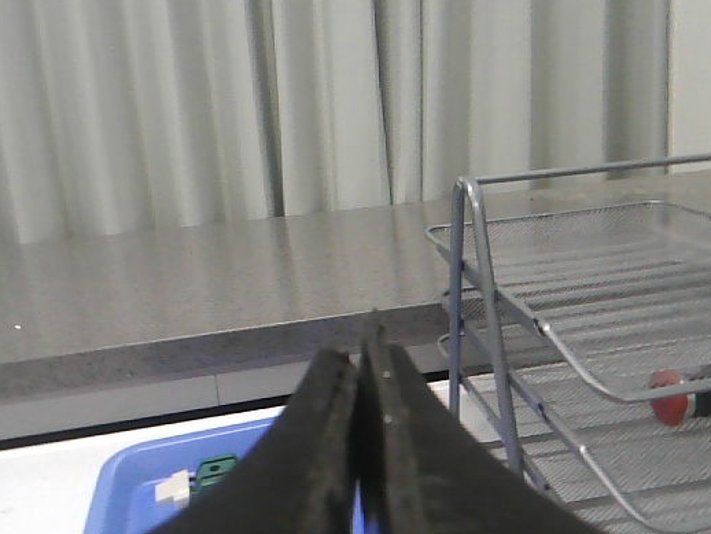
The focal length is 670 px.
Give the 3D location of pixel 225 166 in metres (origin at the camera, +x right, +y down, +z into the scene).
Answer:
(-0.232, -0.179, 1.197)

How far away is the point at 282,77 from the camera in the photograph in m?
1.156

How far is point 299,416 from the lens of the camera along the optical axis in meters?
0.095

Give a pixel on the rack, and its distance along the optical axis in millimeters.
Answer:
(632, 335), 503 millimeters

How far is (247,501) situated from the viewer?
0.241 ft

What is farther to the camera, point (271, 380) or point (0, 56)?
point (0, 56)

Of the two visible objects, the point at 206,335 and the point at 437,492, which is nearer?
the point at 437,492

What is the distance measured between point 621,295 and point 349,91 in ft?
2.382

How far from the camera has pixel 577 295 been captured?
0.573 m

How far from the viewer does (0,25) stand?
3.426ft

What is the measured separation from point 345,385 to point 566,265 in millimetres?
572

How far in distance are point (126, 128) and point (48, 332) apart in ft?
1.632

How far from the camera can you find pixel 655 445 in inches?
22.95

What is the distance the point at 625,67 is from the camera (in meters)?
1.310

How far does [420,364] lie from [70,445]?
14.87 inches

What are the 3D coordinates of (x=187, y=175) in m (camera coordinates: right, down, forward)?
(-0.287, -0.157, 1.145)

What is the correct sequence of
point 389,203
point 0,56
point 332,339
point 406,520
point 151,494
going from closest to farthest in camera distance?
point 406,520
point 151,494
point 332,339
point 0,56
point 389,203

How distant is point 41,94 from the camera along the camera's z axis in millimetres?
1108
